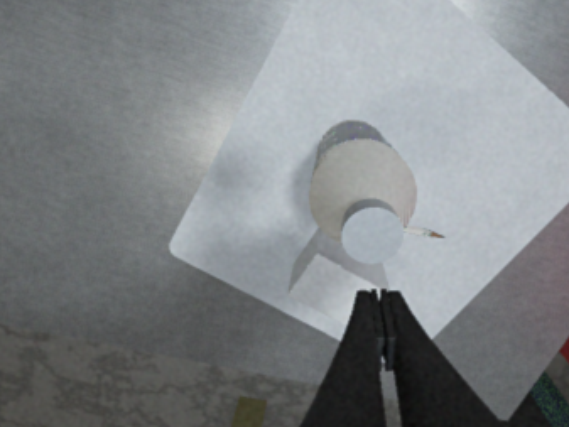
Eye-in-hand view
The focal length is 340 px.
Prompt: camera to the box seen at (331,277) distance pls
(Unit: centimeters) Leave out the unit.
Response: 30.6

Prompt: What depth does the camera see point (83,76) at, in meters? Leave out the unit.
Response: 0.337

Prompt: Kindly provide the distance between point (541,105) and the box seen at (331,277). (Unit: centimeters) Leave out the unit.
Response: 24.9

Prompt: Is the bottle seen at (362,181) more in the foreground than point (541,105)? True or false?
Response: true

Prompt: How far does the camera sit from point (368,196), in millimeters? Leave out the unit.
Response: 171

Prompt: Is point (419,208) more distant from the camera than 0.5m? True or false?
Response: false

